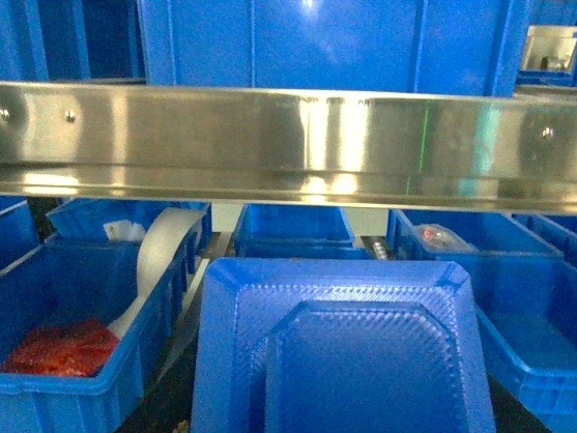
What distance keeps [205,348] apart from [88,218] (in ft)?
3.53

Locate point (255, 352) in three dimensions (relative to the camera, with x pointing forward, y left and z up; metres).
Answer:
(0.063, 0.005, -0.021)

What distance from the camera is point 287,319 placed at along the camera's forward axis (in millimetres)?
64

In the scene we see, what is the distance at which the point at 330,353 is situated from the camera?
0.205 ft

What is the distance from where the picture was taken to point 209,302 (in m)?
0.07

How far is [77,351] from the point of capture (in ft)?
2.65

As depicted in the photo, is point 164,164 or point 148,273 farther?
point 148,273

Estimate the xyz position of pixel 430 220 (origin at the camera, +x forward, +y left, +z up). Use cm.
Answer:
(145.5, -49.1, -1.4)

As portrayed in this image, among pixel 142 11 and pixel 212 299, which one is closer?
pixel 212 299

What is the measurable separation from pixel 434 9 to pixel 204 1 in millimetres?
184

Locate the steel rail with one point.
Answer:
(279, 146)

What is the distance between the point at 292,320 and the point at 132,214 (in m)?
1.05

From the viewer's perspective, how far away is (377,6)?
1.123ft

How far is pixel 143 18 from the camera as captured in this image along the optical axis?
34.3 centimetres

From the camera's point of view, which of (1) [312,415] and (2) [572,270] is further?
(2) [572,270]

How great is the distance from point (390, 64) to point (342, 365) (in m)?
0.34

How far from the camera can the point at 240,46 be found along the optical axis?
35.2 cm

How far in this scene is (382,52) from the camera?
1.165 feet
